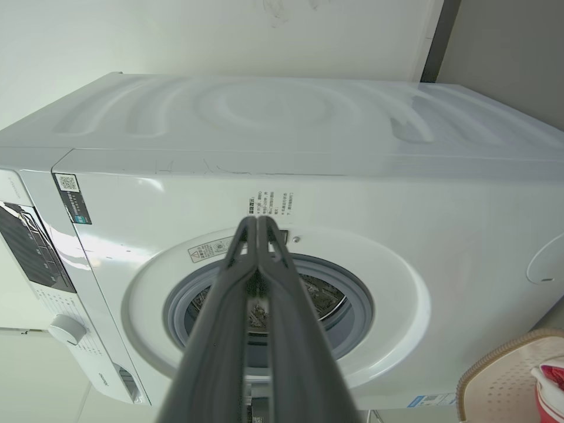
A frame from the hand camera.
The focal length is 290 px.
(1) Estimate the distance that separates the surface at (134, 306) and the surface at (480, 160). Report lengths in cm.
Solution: ~52.6 cm
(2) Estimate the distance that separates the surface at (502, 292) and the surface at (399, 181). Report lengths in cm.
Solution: ~28.9 cm
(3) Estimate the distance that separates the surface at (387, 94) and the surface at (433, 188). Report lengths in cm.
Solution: ~39.8 cm
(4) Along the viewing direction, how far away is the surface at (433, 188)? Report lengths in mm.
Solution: Depth: 334 mm.
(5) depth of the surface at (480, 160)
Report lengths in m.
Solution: 0.382 m.
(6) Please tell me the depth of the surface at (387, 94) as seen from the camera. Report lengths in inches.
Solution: Roughly 25.7 in.
